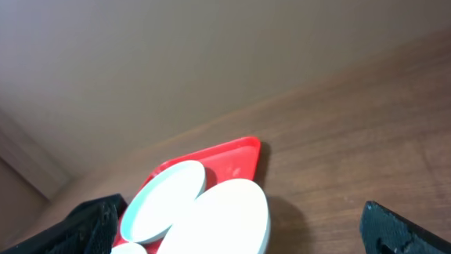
Input: On which side of the gripper does the red tray at (229, 159) appear in the picture, right or left?
Output: left
Input: The white plate at (168, 194) left of gripper? Answer yes or no.
Output: yes
Input: Assess: does a 20 centimetres forward motion of the gripper leave the fingertips short of the red tray at (229, 159)? Answer yes or no.
Output: yes
